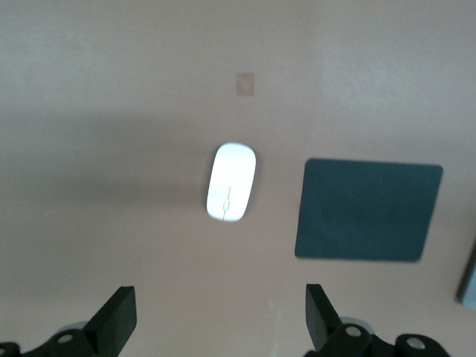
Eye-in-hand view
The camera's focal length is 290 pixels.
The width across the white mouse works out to 6 cm.
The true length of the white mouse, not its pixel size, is 11 cm.
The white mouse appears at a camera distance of 40 cm.
